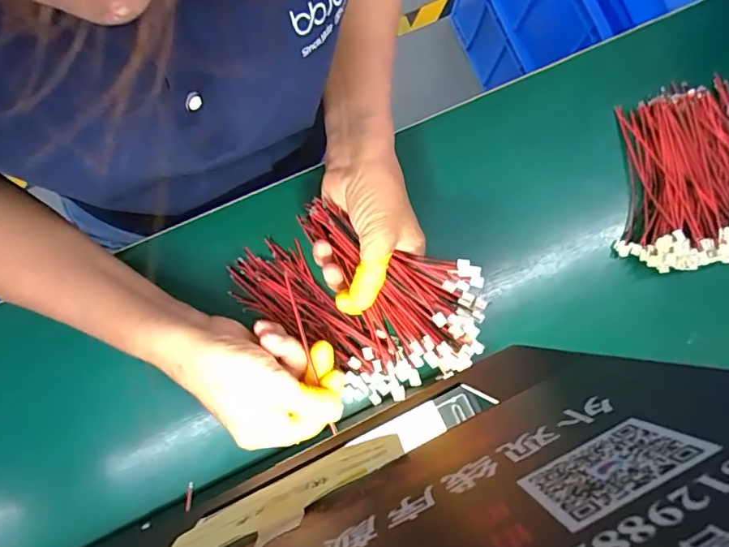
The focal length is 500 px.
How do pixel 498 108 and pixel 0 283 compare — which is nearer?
pixel 0 283

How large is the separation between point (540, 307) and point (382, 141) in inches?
7.51

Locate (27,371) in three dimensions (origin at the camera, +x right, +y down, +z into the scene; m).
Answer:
(-0.262, 0.076, 0.391)

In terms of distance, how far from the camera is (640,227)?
0.416 meters

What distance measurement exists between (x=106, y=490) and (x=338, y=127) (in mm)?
319

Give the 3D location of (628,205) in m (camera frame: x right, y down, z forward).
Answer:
(0.221, -0.057, 0.421)

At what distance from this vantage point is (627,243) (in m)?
0.413

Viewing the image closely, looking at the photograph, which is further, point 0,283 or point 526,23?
point 526,23

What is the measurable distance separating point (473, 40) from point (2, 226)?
3.600 feet

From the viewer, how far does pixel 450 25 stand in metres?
1.184

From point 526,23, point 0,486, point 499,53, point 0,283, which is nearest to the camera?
point 0,283

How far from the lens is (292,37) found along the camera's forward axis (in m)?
0.286

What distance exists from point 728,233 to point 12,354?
55.4 cm

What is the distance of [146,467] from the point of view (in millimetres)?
379

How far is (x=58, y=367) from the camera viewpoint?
0.388 meters

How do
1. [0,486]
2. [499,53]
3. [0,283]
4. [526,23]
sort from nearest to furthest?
[0,283] < [0,486] < [526,23] < [499,53]

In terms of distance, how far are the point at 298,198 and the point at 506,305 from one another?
190 millimetres

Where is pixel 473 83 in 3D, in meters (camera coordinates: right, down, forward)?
(0.262, -0.455, 1.205)

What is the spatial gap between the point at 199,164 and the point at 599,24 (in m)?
0.678

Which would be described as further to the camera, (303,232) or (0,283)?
(303,232)

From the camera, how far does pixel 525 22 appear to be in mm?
958

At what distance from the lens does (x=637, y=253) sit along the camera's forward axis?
41.0cm

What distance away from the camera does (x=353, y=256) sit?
0.350 m
